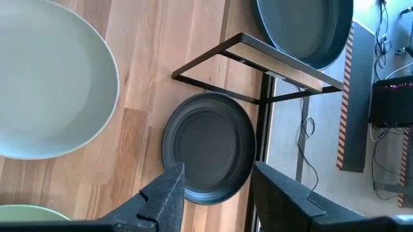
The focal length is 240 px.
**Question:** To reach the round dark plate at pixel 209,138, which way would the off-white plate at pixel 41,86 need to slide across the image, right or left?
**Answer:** Right

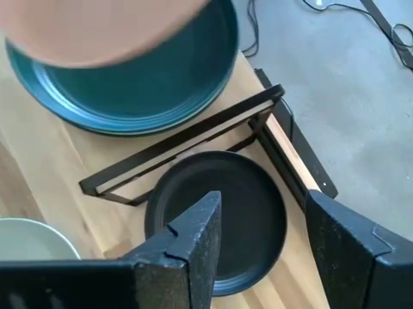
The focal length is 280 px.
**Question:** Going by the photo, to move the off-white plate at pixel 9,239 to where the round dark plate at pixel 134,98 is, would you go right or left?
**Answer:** Right

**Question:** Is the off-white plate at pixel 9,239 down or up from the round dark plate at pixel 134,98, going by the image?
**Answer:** Down

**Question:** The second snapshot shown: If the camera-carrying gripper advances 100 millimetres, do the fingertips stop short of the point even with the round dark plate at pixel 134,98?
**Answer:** Yes

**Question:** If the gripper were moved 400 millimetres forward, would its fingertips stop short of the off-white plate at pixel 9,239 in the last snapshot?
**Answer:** No

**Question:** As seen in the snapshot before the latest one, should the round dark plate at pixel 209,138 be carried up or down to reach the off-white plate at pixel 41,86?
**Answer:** Up

